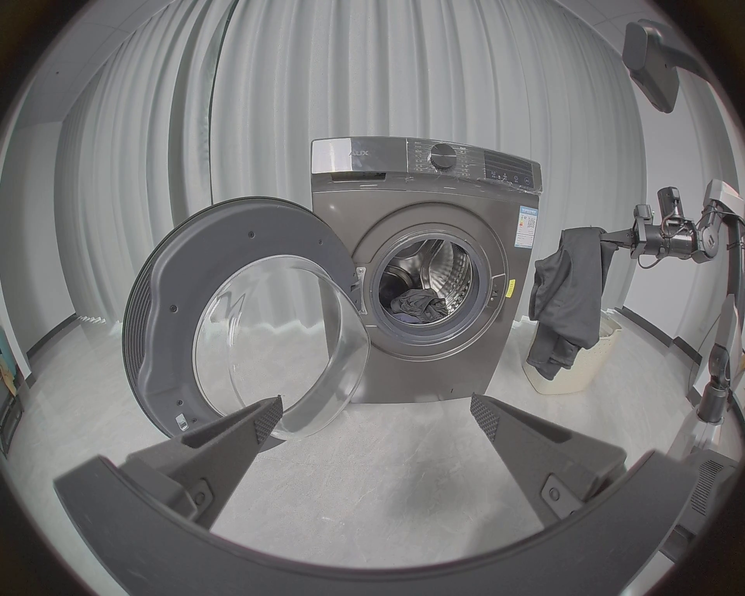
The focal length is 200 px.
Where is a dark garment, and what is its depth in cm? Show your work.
Position in the image: (423, 305)
Edges: (390, 306), (445, 305)
Size in pixels = sqrt((445 - 390)^2 + (306 - 305)^2) = 55 px
Real size: about 19.6 cm
Depth = focal length * real size / size in pixels = 200 * 19.6 / 55 = 71.3 cm
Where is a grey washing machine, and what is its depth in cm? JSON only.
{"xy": [438, 216], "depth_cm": 45.8}
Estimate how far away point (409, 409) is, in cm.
70.6
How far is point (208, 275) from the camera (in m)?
0.196
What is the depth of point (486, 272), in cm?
51.2
